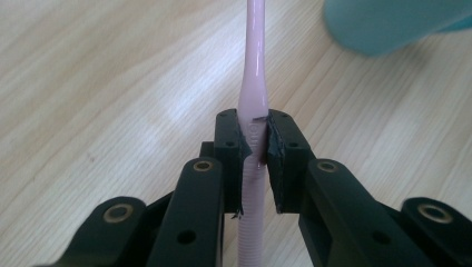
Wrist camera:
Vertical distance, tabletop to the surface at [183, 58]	0 cm
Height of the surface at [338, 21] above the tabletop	2 cm
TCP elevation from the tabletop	7 cm
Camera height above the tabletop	17 cm
